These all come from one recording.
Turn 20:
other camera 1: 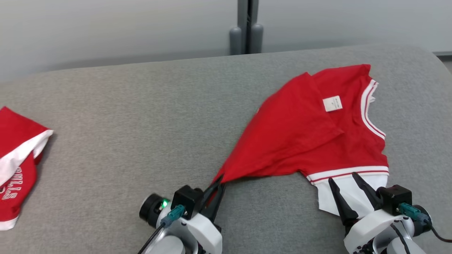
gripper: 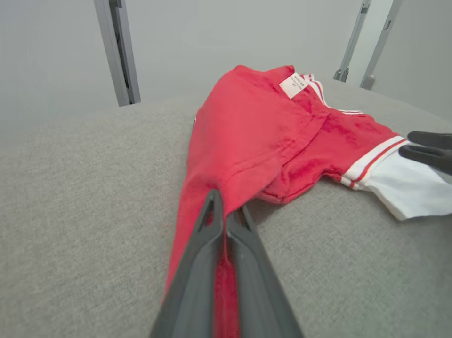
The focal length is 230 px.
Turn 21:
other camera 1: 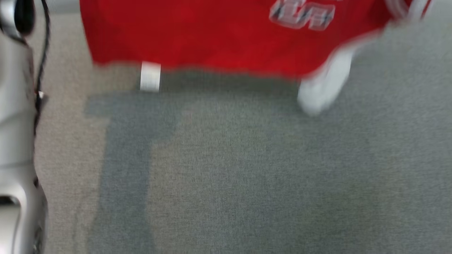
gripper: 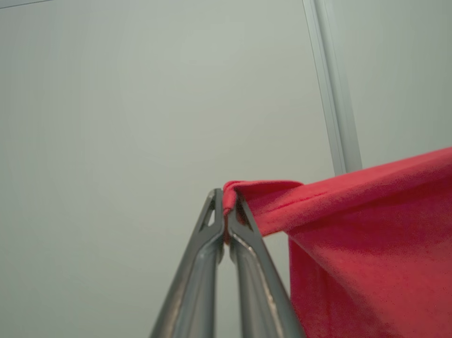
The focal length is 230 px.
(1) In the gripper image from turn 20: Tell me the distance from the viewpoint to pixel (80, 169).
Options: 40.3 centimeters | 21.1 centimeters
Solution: 21.1 centimeters
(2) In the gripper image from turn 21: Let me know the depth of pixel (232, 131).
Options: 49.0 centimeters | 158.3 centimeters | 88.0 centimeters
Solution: 49.0 centimeters
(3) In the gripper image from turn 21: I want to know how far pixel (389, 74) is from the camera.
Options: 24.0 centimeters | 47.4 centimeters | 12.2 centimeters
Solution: 47.4 centimeters
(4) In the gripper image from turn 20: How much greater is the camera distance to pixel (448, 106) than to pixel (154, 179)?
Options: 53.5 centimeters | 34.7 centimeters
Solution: 53.5 centimeters
